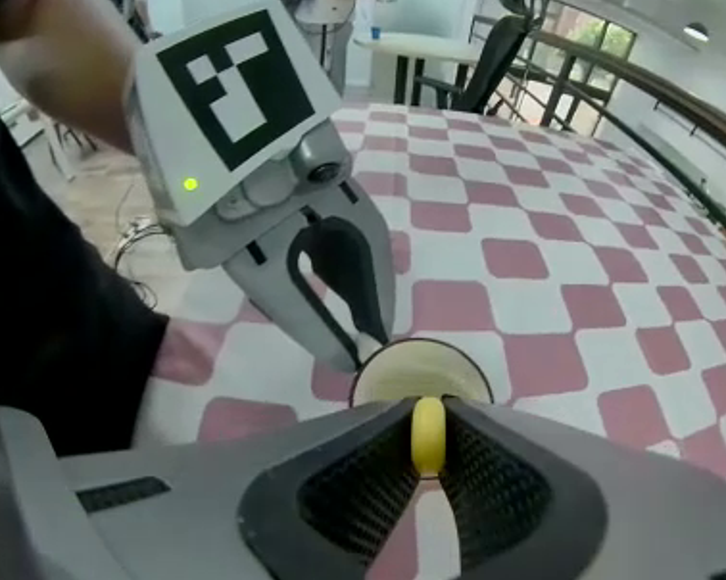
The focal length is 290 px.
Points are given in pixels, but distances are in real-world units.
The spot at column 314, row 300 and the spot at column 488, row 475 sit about 4.9 inches from each other.
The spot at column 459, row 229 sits 13.8 inches from the camera.
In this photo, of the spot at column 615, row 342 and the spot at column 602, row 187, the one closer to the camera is the spot at column 615, row 342.
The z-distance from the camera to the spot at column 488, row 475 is 2.7 inches.
